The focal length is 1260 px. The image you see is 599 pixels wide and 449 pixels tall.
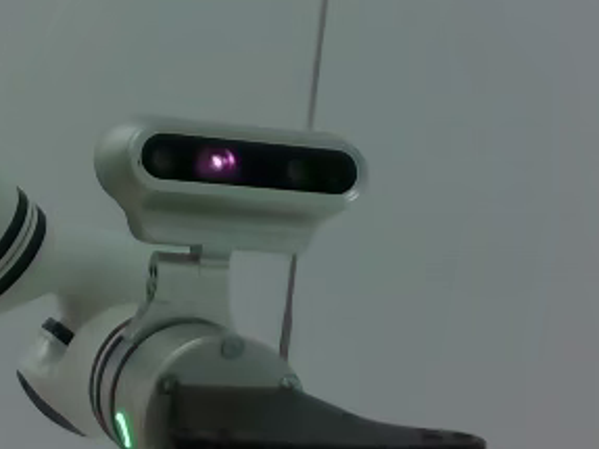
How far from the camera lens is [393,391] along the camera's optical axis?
2.504ft

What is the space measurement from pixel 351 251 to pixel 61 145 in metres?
0.182

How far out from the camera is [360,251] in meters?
0.755

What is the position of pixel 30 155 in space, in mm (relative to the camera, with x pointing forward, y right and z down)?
(726, -157, -40)

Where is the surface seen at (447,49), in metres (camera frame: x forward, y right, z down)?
(0.754, 0.086, -0.103)

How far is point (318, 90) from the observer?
0.745 m

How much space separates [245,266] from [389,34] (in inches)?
6.32

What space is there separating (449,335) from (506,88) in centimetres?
14.9

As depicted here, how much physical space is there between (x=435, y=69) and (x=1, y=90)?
0.836 ft

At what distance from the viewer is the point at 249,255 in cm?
74.9

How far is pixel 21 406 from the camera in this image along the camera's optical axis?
734 millimetres

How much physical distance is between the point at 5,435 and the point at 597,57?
0.414 metres

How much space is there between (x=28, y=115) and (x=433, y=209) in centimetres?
24.5

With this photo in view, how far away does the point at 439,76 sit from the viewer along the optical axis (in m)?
0.755

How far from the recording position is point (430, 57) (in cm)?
75.3

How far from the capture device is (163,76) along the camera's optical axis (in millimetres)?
732

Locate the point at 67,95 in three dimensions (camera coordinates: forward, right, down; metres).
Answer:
(0.726, -0.135, -0.076)

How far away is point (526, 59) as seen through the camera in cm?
76.1
